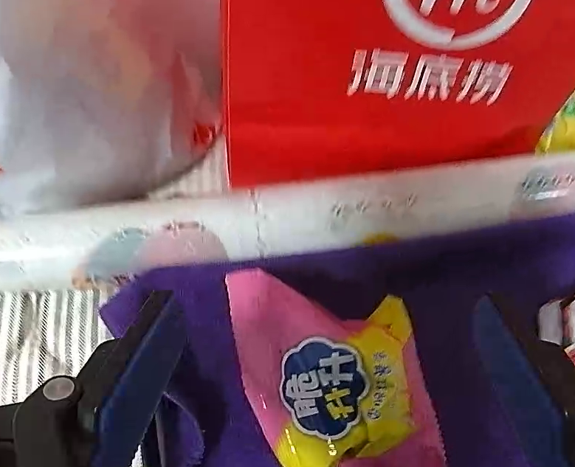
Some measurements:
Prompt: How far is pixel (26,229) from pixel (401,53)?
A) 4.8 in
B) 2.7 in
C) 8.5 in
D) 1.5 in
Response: C

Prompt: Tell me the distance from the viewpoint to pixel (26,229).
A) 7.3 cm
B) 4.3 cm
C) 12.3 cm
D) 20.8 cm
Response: D

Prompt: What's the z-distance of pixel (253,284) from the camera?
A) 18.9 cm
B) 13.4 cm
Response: A

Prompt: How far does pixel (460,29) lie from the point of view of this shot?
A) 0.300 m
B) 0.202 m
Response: B

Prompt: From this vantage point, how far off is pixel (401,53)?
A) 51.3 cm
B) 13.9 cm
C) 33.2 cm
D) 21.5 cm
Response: D

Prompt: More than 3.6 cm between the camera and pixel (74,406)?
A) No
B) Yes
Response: B

